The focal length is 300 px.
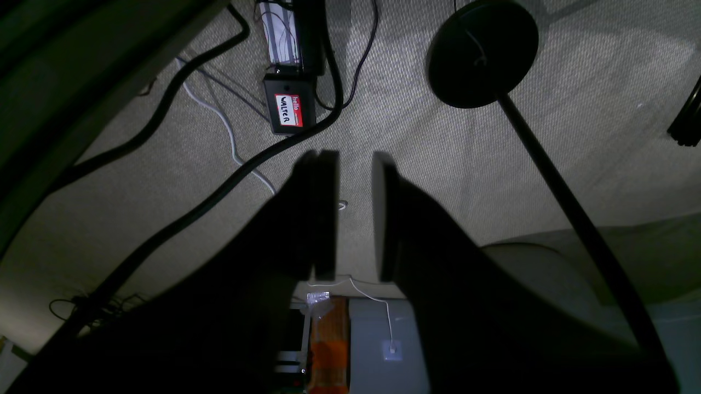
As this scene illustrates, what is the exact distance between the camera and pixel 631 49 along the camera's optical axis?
39.5 centimetres

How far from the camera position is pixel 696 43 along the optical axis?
1.270 ft

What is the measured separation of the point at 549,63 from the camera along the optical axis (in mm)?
409

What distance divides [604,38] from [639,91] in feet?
0.390

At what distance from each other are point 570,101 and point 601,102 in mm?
47

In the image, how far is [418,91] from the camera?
456 millimetres

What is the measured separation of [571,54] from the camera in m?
0.400

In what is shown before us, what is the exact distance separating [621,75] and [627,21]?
0.076 m

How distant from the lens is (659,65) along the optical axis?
0.409m

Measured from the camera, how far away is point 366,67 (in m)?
0.433

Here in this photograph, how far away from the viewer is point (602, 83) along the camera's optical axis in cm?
42.7

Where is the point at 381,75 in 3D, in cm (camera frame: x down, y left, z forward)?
(-17.9, -4.5, 44.0)

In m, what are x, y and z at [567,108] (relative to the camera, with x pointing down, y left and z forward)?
(-0.136, -0.329, 0.454)
